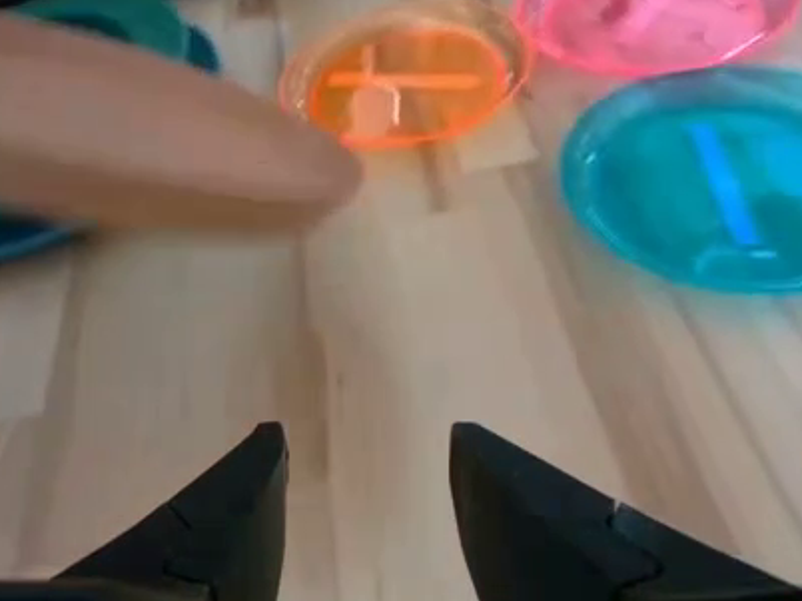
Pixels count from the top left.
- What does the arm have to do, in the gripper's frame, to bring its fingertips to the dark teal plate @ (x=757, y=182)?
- Right: 20.1 cm / up: 1.5 cm / forward: 22.1 cm
